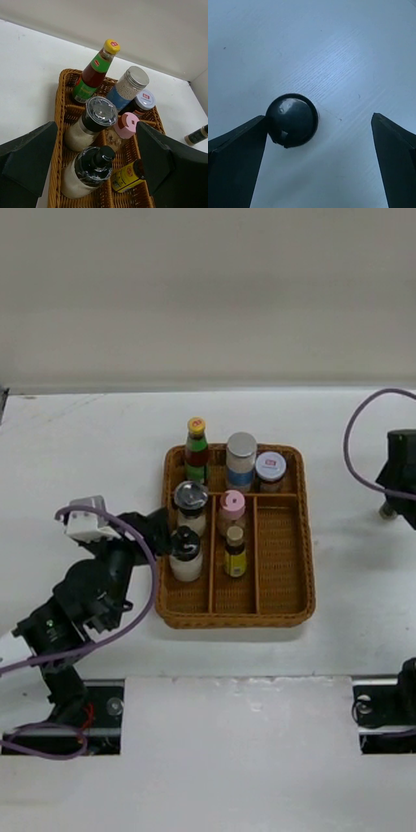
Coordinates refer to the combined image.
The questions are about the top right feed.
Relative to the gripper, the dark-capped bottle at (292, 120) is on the left.
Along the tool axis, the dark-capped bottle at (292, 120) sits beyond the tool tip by 0.2 inches.
